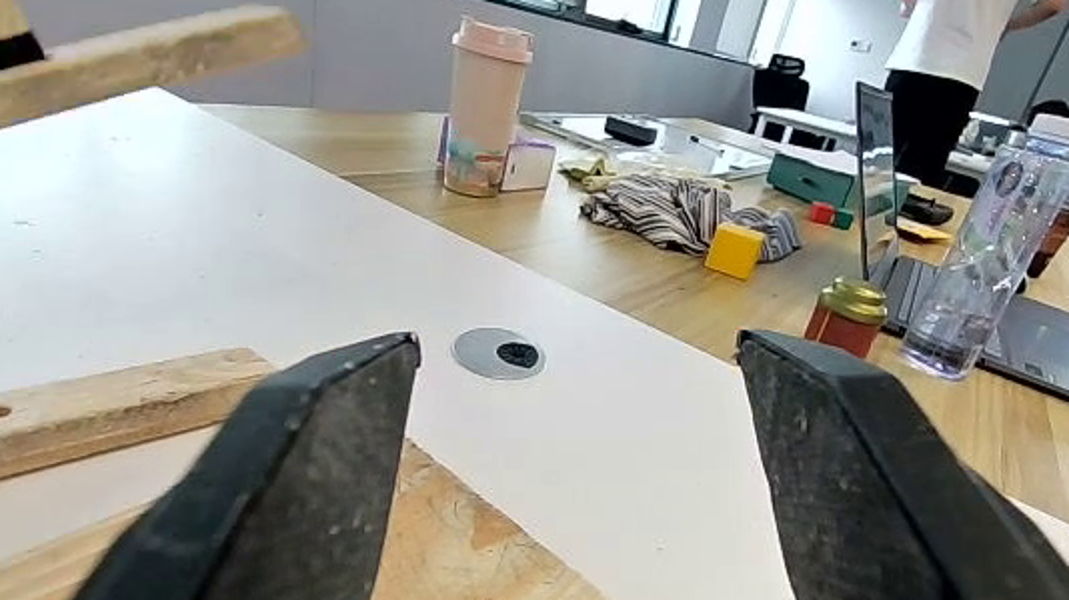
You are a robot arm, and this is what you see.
(1) Counting pixel columns from the left edge, does the bottle near x=1029, y=179 come after the middle column?
A) yes B) no
Solution: A
(2) Sweeping a sheet leftward across the whole view, which ends up covered first: the bottle near x=1029, y=179 or the cup?
A) the cup B) the bottle
Solution: B
